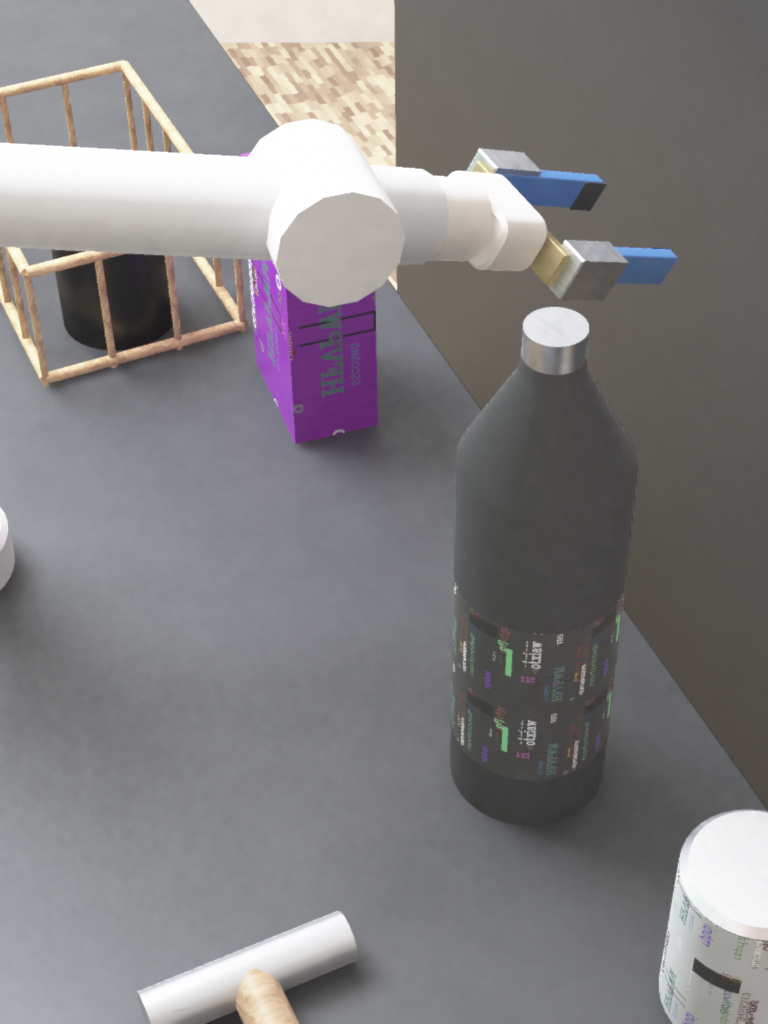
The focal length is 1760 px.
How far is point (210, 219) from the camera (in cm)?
90.3
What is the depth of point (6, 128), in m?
1.40
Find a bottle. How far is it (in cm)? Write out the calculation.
Location: (539, 581)
Edges: (454, 563), (626, 569)
Span in pixels = sqrt((626 - 454)**2 + (569 - 563)**2) = 172 px
Real span ~ 8.5 cm
Depth = focal length * real span / span in pixels = 1760 * 8.5 / 172 = 87.0 cm
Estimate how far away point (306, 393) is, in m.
1.19
